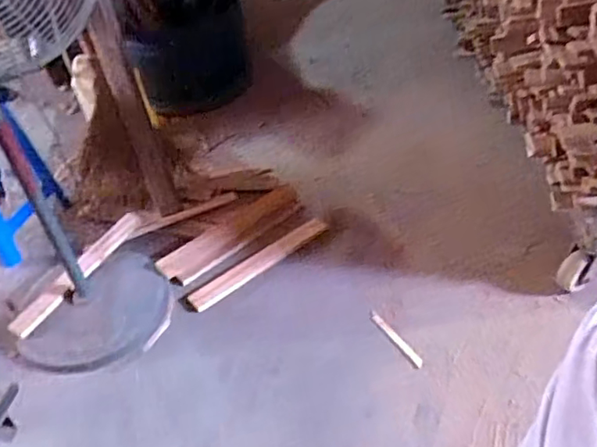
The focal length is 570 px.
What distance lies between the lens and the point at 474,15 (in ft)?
6.90

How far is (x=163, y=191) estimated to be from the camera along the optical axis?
2.18m

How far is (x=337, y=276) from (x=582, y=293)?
693 millimetres

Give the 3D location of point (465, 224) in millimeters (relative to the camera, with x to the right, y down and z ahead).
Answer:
(530, 4, 1824)

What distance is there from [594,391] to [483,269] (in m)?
1.40

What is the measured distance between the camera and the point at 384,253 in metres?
1.84

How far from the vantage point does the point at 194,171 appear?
2.27m

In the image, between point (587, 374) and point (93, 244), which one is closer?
point (587, 374)

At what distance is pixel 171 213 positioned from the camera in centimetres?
204.8

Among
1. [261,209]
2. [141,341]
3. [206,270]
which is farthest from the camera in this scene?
[261,209]

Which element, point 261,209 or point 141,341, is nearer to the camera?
point 141,341

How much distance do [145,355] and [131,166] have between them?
2.791ft

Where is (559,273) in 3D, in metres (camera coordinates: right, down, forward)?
(0.720, 0.139, 1.587)

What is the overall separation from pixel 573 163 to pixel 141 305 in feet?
4.19

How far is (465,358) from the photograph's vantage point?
1518 mm

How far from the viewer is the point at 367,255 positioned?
1.84 m

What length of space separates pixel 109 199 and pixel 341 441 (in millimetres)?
1300

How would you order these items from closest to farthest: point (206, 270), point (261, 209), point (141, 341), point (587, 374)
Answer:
point (587, 374) < point (141, 341) < point (206, 270) < point (261, 209)

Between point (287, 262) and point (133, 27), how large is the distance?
141.6cm

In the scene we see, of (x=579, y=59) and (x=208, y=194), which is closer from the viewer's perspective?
(x=579, y=59)

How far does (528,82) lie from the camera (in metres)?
1.63

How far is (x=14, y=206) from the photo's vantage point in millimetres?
2228

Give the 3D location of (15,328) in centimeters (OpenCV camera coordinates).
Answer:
(-82.9, 30.8, 168.1)
